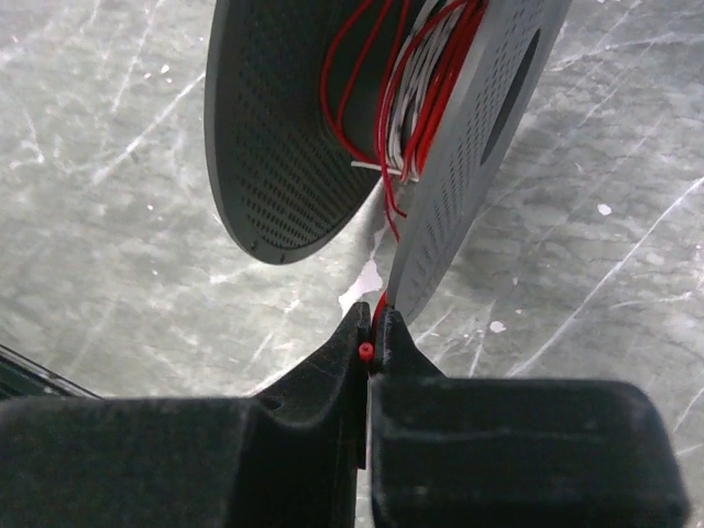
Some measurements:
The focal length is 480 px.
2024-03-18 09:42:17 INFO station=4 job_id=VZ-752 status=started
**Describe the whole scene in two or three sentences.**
A dark grey spool with perforated flanges, wound with red and white wire, sits on a mottled grey surface with pale streaks and white specks. Black gripper jaws reach in from the bottom of the view and pinch a piece of the red wire.

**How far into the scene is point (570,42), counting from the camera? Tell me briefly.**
I'd say 30 cm.

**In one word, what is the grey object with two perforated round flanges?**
Spool

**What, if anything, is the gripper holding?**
The gripper is holding a red wire.

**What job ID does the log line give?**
The job ID is VZ-752.

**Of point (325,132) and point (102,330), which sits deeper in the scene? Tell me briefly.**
Looks like point (102,330).

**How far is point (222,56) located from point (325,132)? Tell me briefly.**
They're about 7 cm apart.

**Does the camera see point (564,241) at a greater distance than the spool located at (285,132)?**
yes

